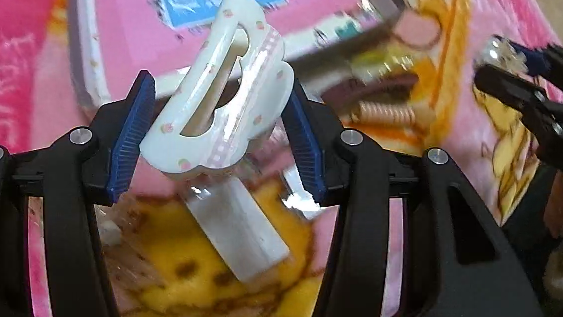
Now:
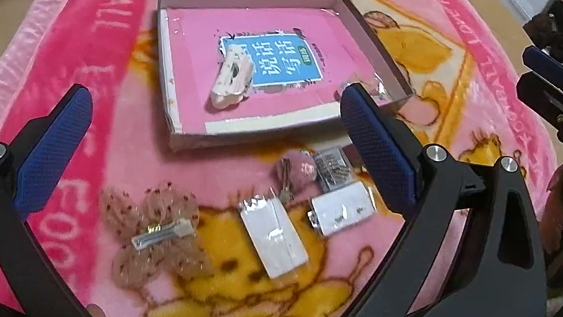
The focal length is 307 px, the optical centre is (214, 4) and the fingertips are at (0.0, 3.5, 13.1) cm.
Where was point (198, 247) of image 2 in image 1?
[137, 256]
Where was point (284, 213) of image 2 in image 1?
[248, 196]
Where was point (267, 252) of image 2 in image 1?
[231, 251]
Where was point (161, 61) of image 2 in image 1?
[81, 15]
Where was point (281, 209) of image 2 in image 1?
[242, 191]
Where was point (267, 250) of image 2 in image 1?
[230, 248]
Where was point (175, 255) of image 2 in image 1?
[111, 267]
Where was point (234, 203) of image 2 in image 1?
[180, 190]
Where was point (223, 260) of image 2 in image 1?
[176, 264]
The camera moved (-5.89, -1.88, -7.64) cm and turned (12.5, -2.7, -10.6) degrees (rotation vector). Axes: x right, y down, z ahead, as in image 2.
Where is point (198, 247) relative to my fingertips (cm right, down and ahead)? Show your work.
Match in image 1: (137, 256)
Lens distortion: too large to triangulate
Estimated depth ≈ 17.9 cm
Right of the camera ≈ -1.2 cm
Down from the camera ≈ 18.5 cm
From the fingertips = (right, down, depth) - fingertips = (-1.2, 18.5, 17.9) - (0.0, 3.5, 13.1) = (-1.2, 15.0, 4.8) cm
Is that point where the fingertips would close? no
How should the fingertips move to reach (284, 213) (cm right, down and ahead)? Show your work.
Match in image 1: (248, 196)
Lens distortion: too large to triangulate
Estimated depth ≈ 21.8 cm
Right of the camera ≈ 6.2 cm
Down from the camera ≈ 18.3 cm
From the fingertips = (right, down, depth) - fingertips = (6.2, 18.3, 21.8) - (0.0, 3.5, 13.1) = (6.2, 14.8, 8.7) cm
Is that point where the fingertips would close? no
